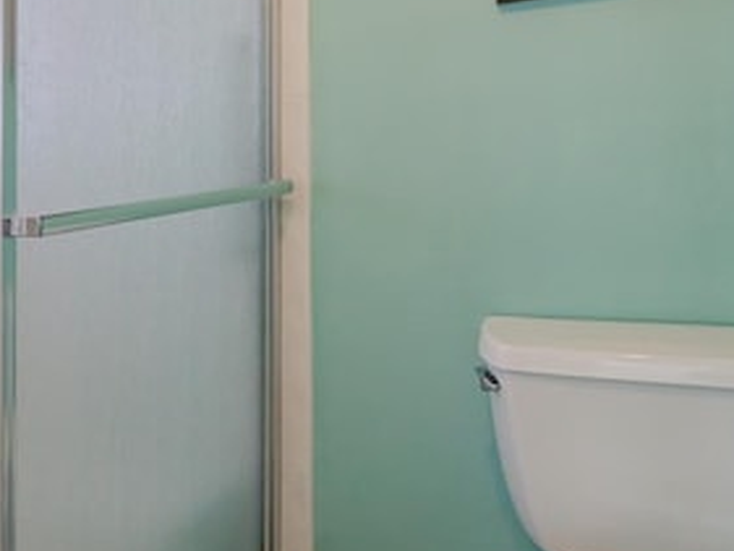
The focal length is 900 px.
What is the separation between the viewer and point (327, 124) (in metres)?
1.71

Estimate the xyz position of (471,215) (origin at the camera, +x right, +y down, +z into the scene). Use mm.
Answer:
(173, -106, 1614)

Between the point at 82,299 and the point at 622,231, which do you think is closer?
the point at 82,299

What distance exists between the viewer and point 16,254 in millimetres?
1094

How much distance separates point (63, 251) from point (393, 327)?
0.69 m

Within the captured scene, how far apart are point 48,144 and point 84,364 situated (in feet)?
1.07

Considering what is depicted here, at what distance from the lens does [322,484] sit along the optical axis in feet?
5.90

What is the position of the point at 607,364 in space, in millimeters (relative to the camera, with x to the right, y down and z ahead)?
(323, 120, 1343)

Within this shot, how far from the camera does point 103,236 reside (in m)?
1.27

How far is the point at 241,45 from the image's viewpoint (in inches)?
64.6

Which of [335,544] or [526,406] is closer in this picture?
[526,406]

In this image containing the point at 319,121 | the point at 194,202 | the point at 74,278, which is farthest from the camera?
the point at 319,121

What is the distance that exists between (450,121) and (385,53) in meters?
0.18

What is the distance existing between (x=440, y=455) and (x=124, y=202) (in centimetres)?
75

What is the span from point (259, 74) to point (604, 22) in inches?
24.0

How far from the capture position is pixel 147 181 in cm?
136

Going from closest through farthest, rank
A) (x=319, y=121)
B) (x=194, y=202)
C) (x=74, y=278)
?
(x=74, y=278) → (x=194, y=202) → (x=319, y=121)

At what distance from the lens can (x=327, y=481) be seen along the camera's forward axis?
1790mm

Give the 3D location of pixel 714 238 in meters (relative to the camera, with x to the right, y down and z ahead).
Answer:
(0.51, -0.06, 1.49)

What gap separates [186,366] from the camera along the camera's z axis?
5.00ft

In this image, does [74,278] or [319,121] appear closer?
[74,278]

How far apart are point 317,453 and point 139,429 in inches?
18.9

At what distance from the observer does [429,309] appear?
1662mm
